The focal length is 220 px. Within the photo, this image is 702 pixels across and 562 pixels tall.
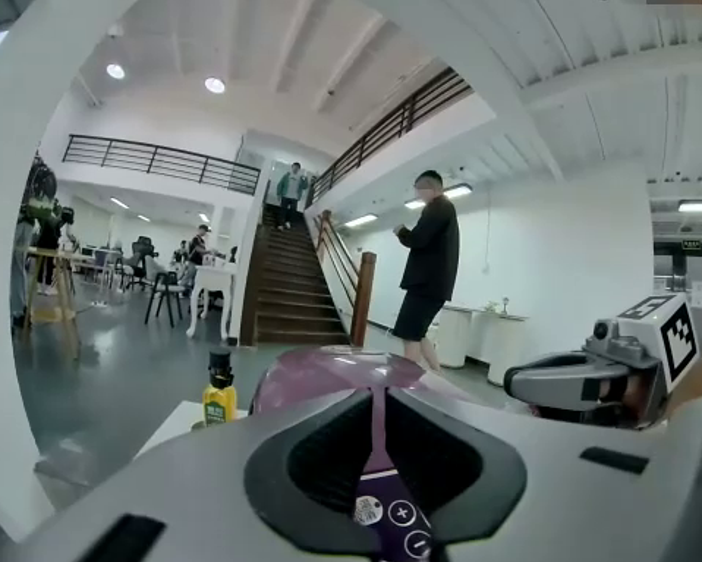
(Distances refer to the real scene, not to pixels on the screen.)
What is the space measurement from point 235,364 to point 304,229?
410.2cm

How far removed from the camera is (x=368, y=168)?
3214mm

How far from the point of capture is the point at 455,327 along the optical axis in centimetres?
244.4

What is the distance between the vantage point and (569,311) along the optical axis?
1674mm

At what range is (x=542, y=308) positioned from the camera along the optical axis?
193.4 cm

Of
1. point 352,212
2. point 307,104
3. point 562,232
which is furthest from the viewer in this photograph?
point 307,104

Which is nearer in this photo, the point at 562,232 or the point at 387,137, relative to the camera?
the point at 562,232

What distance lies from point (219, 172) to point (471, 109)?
21.299 ft

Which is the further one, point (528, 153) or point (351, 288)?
point (351, 288)

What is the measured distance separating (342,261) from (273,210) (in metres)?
3.11

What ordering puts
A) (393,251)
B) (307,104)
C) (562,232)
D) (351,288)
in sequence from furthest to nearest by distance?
(307,104)
(393,251)
(351,288)
(562,232)

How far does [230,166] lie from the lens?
5733 millimetres

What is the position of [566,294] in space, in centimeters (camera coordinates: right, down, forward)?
(226.4, 14.2, 172.3)

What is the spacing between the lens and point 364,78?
4.66 metres

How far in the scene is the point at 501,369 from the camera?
1894 mm

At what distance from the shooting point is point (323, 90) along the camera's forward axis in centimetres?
529.2

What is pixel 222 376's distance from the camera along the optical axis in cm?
31.9

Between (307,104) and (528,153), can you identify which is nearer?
(528,153)

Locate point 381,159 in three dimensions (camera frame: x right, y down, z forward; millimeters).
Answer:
(413, -1738, 2896)

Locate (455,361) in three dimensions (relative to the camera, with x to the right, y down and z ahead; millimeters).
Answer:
(1241, 983, 2405)

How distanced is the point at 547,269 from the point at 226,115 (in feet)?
26.98

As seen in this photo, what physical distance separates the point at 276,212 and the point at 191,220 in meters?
2.77

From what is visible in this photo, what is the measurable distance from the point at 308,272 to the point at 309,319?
1.23 meters
